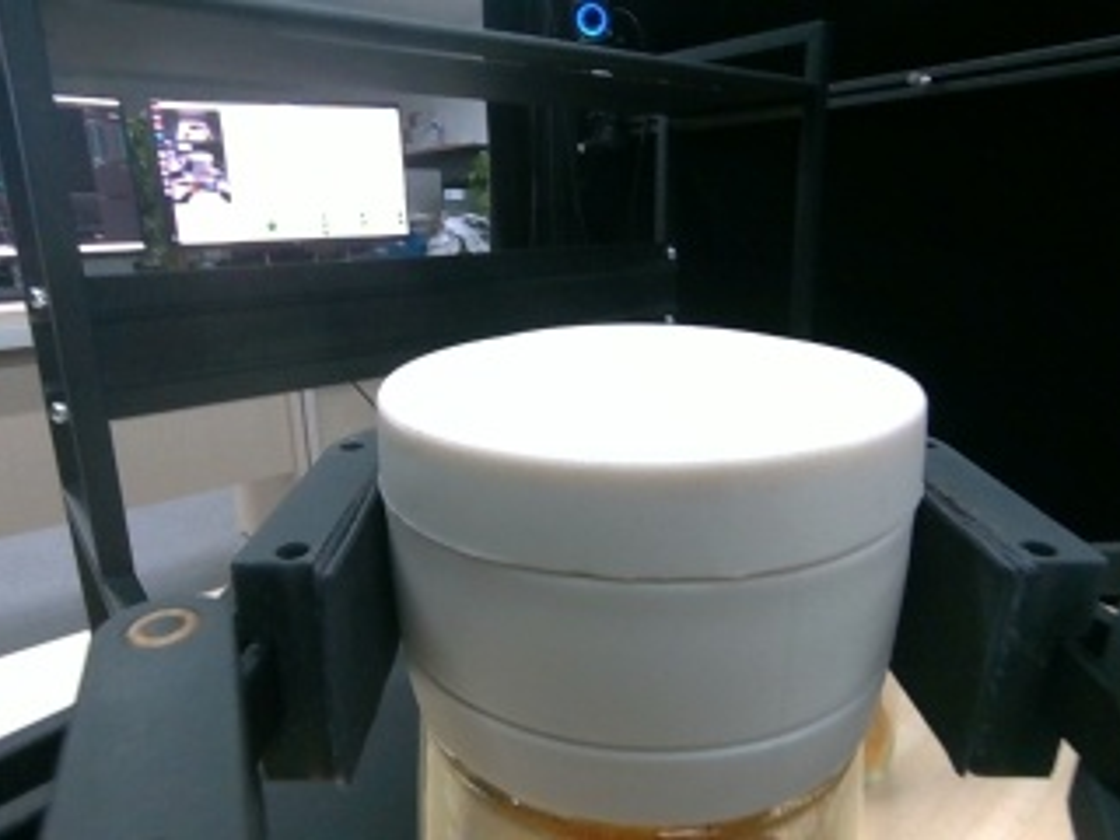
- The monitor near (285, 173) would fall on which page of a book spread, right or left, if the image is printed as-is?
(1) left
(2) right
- (1) left
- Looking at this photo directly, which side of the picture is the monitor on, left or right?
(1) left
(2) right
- (1) left
